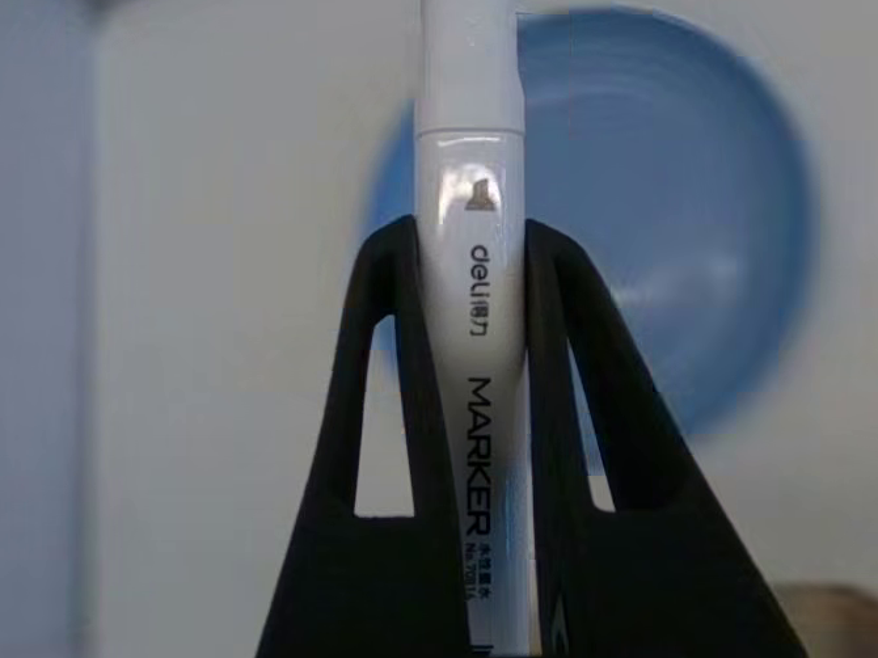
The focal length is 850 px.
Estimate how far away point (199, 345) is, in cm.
48.7
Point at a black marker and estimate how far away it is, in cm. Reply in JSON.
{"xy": [471, 197], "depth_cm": 11.3}
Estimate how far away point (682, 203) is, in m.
0.365
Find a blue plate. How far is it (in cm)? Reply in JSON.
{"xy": [675, 197], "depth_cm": 36.7}
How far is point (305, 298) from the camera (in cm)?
45.7
